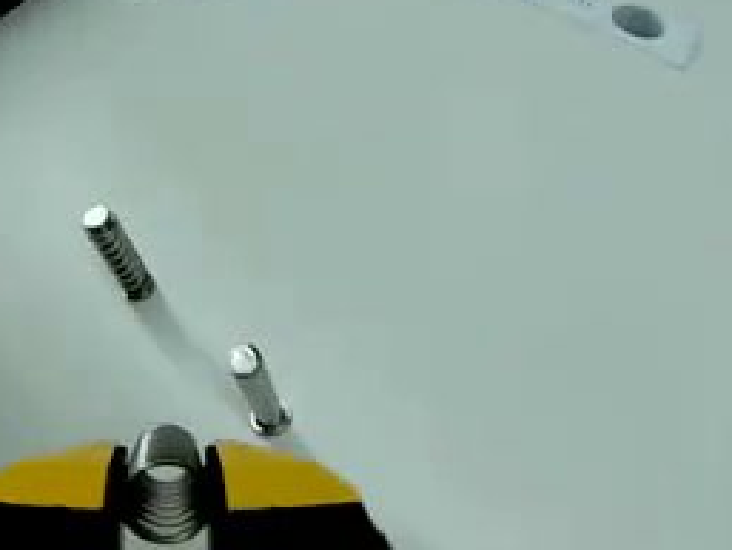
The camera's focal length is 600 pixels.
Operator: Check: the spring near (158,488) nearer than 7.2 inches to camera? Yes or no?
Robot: yes
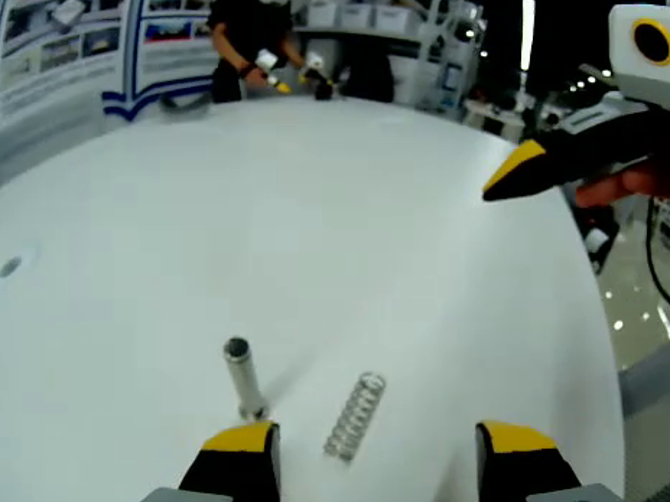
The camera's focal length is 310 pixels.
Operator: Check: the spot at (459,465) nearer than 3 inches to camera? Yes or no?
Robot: no
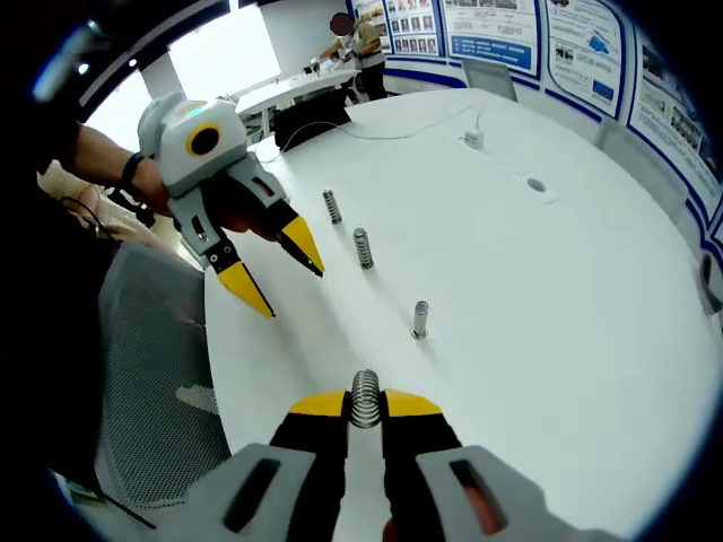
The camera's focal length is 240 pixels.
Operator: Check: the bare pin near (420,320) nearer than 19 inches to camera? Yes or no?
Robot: yes
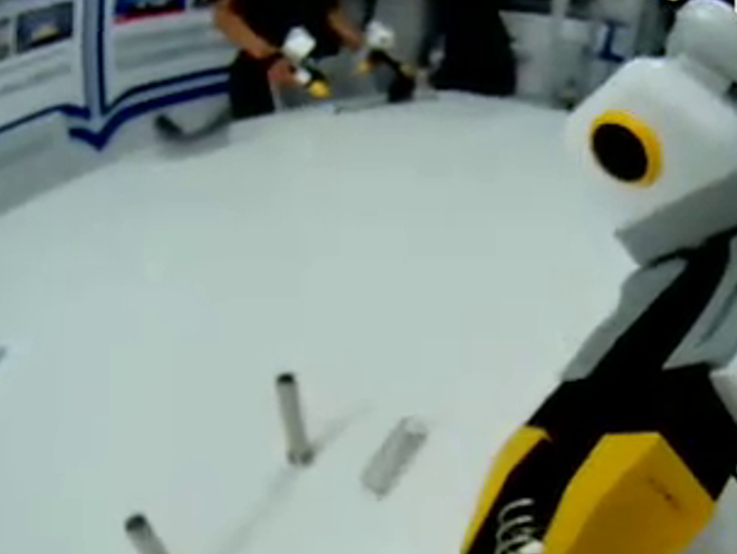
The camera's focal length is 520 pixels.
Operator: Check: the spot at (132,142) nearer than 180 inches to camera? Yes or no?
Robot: yes
